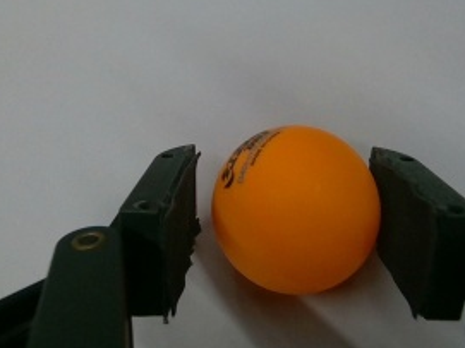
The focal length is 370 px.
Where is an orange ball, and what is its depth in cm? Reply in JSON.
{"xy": [295, 208], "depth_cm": 6.5}
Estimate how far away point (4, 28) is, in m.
0.154
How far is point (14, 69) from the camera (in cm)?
14.3
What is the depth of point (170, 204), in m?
0.072
